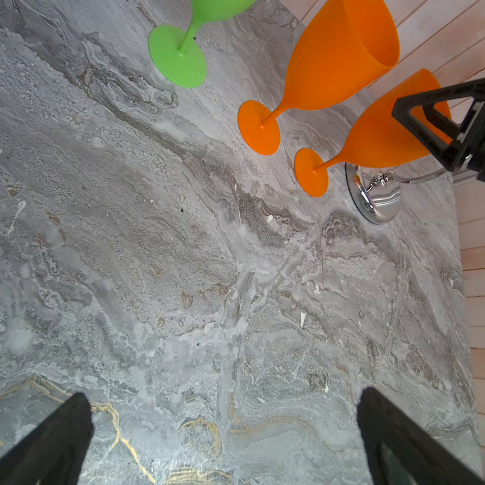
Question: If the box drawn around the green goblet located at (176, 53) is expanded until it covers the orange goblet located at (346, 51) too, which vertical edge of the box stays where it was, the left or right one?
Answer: Left

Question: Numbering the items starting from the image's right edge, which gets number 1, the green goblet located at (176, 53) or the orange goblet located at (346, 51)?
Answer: The orange goblet

